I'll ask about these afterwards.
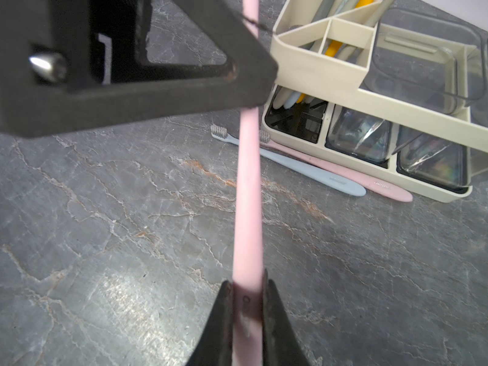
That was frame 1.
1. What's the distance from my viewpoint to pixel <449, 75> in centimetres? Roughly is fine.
17
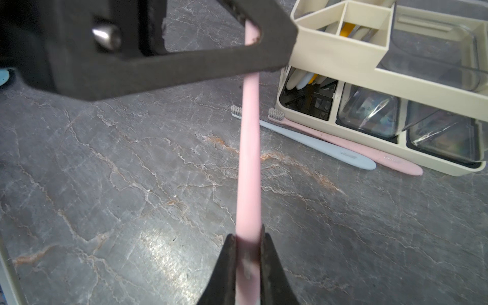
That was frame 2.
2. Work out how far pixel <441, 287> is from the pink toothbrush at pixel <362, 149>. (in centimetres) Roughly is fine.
13
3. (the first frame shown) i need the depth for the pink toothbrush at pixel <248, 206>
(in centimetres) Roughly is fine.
9
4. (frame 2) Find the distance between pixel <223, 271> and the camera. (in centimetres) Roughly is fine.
7
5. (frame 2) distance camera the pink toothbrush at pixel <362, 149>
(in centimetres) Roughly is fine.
20
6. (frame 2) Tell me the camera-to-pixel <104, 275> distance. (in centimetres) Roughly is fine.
18
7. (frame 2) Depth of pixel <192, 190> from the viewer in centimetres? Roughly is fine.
20
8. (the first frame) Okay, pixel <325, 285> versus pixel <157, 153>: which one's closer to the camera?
pixel <325, 285>
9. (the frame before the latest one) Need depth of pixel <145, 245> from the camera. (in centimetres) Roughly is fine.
21
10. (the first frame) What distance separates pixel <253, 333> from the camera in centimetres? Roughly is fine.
8
